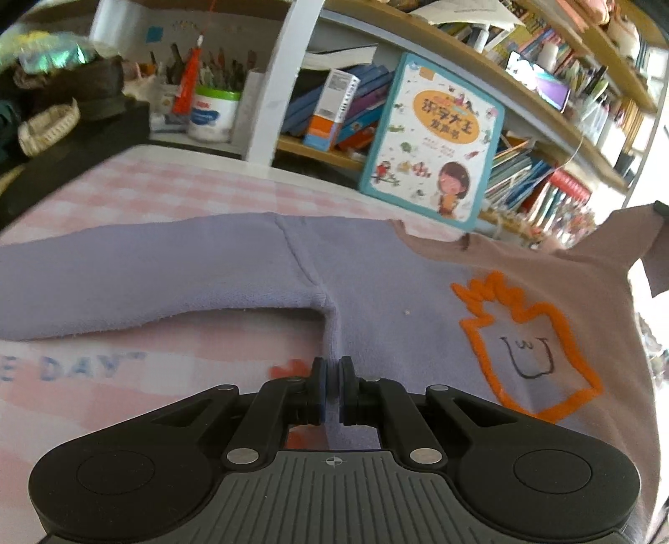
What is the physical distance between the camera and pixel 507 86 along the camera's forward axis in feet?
1.493

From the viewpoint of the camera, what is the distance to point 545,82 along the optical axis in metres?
0.425

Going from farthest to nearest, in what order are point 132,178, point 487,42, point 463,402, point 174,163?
point 487,42
point 174,163
point 132,178
point 463,402

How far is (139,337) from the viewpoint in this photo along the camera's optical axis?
14.4cm

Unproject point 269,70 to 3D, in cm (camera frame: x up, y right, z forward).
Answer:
(33.0, -10.0, 38.0)

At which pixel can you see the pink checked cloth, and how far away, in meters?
(167, 197), 0.283 meters

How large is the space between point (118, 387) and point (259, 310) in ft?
0.333

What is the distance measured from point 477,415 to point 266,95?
48.5cm

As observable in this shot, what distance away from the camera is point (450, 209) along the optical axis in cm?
54.1

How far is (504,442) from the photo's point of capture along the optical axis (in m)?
0.059

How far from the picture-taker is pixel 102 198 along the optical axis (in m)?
0.240

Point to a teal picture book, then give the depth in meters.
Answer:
(435, 138), 0.492 meters

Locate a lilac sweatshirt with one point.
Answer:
(376, 293)

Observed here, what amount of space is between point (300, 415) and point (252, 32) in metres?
0.790

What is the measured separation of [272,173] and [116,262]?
32.5cm

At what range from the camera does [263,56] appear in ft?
1.775

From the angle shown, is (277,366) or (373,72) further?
(373,72)

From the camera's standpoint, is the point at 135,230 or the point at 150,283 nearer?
the point at 150,283

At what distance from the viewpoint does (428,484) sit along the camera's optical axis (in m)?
0.050

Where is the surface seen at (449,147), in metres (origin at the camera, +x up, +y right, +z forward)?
(0.258, 0.207, 0.502)
